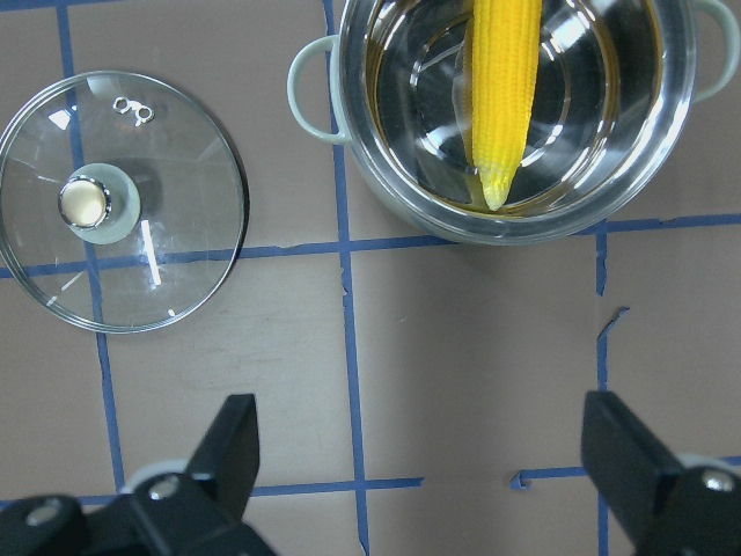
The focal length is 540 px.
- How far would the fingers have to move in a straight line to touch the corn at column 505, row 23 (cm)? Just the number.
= 31.0
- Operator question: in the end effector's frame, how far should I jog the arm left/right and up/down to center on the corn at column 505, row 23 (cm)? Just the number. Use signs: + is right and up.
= [6.9, 16.4]
